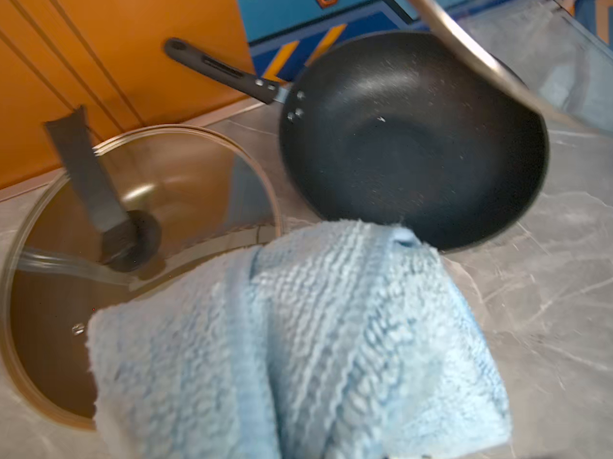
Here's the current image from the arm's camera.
If I wanted my jaws lined up with the pot lid at (x=184, y=176), how far would I slide sideways?
=> 6 in left
For alignment with the black frying pan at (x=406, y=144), what lateral step should the arm take?
=> 6 in right
if the hand moves 30 in straight ahead, does it still fall short of the black frying pan
Reply YES or NO.
=> NO
